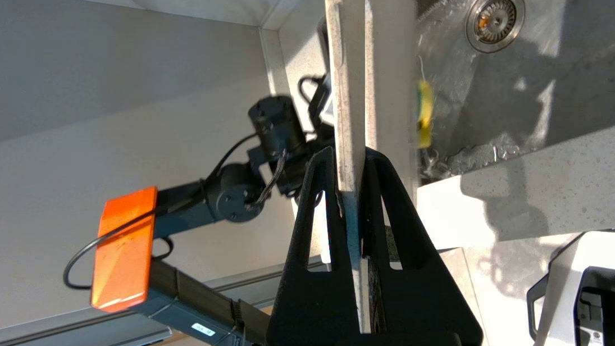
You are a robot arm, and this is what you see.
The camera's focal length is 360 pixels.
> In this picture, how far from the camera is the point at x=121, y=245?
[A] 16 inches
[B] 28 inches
A
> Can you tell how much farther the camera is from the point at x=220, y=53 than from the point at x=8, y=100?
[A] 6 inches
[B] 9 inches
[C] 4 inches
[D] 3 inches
B
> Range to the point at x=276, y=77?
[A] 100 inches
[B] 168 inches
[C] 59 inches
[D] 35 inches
D
